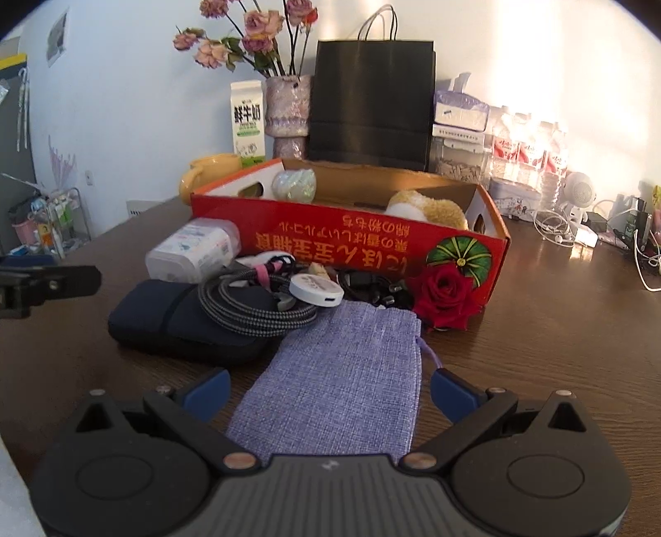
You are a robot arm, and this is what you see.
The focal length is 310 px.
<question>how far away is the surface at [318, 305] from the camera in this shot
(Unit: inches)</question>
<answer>8.4 inches.</answer>
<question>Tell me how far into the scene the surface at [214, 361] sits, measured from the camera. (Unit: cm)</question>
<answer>19.4 centimeters.</answer>
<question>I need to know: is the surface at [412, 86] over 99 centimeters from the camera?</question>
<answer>Nope.</answer>
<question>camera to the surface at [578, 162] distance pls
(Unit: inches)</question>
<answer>18.8 inches.</answer>
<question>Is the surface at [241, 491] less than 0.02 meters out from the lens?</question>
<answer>Nope.</answer>
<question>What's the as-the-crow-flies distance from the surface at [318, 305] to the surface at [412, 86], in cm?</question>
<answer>50.6 centimeters.</answer>
